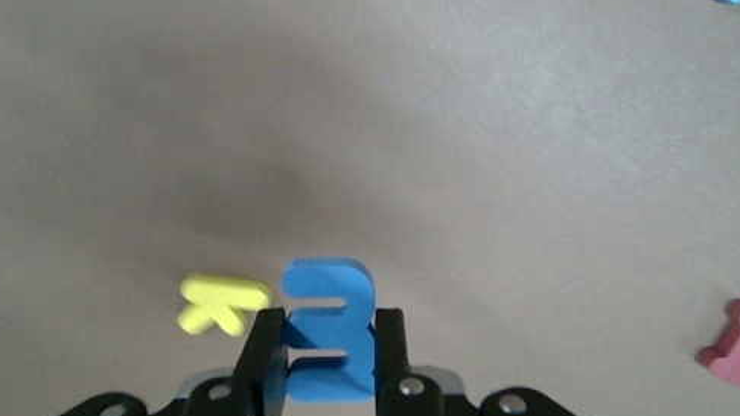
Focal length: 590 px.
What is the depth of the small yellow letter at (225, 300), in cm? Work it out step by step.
Real span ≈ 2.2 cm
Edge pixels: (224, 331), (226, 276)
Span in pixels = √((226 - 224)² + (331 - 276)²) = 55 px
Depth = focal length · real span / span in pixels = 590 · 2.2 / 55 = 23.6 cm
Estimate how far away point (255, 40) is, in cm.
22.1
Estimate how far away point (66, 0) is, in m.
0.221
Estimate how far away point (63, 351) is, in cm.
24.0
